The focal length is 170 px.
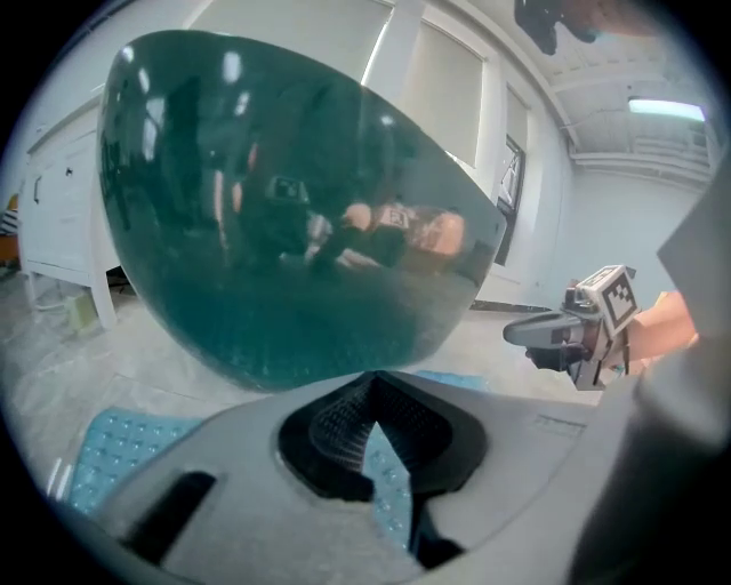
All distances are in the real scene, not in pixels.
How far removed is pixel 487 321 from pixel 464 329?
0.42 m

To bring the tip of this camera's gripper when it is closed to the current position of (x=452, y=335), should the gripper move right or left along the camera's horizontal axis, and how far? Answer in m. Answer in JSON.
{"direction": "right", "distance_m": 0.432}

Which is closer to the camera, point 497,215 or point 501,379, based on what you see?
point 497,215

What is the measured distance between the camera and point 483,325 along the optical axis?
3.545 feet

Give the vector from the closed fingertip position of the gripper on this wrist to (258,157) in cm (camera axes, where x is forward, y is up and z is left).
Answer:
(3.9, 20.3, 13.2)

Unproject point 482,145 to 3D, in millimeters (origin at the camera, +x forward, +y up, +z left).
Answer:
(1009, 1165, -933)

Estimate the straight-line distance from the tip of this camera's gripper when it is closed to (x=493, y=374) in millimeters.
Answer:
752

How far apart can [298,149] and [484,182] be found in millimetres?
1467

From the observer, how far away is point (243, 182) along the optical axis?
15.4 cm

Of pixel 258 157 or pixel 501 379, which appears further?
pixel 501 379

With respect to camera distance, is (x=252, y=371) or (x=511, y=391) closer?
(x=252, y=371)

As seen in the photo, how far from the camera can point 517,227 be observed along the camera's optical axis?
147.2 centimetres

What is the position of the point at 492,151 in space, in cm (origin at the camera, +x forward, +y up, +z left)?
(94.2, 105.6, -96.0)

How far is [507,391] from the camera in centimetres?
48.7

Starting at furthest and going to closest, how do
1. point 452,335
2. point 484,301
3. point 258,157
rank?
point 484,301, point 452,335, point 258,157

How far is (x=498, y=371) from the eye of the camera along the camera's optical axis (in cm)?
59.0

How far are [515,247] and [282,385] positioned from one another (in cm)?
224.3

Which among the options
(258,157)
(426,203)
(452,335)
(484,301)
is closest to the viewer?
(258,157)

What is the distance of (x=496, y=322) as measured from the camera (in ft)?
3.89

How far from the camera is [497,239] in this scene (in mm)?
443

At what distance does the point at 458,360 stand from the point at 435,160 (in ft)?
2.26

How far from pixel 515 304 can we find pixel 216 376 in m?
2.40

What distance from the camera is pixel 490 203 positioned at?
13.70 inches

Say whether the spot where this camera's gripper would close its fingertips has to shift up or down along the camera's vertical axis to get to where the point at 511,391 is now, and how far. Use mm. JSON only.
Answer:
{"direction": "down", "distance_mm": 342}

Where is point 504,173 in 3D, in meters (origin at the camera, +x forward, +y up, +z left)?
(1.475, 1.347, -1.588)

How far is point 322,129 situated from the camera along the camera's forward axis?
159 millimetres

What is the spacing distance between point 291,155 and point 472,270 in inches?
18.98
